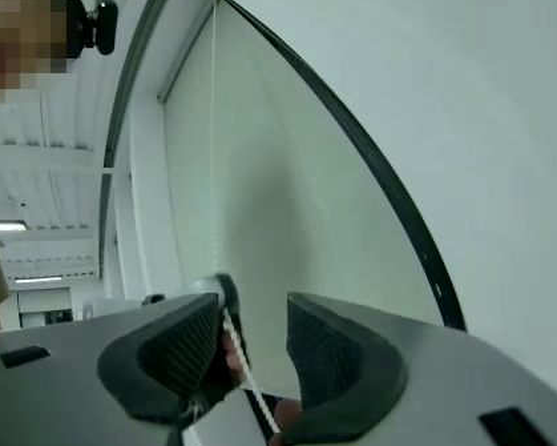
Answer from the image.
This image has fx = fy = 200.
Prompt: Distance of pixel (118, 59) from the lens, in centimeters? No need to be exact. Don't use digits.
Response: seventy-seven centimetres

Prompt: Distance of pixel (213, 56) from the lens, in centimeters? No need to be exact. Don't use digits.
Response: sixty-four centimetres

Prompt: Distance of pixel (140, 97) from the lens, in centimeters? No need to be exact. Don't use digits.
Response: ninety-six centimetres

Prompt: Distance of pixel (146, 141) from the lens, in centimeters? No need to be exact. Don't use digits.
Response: eighty-eight centimetres

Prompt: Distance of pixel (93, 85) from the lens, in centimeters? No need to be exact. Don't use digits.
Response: ninety-two centimetres

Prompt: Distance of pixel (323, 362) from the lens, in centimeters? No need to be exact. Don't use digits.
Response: eight centimetres

